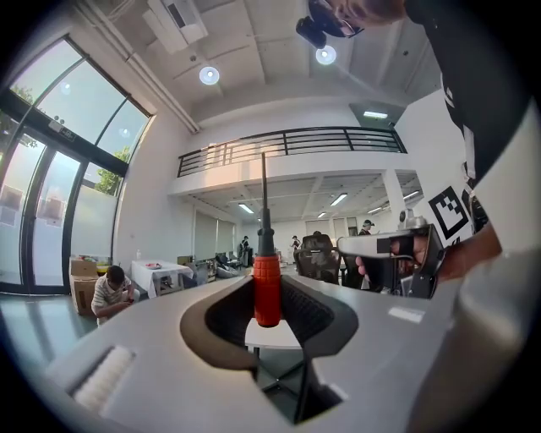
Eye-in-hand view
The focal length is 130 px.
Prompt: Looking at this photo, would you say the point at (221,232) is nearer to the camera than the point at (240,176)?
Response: no

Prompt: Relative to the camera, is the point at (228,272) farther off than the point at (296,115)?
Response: yes

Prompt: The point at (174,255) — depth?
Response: Maybe 10.2 ft.

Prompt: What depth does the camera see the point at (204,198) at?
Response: It's roughly 13.4 ft from the lens.

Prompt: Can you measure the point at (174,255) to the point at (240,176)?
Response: Around 9.6 ft, point to point.

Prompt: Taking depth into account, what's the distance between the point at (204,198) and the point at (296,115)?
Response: Estimated: 12.7 ft.

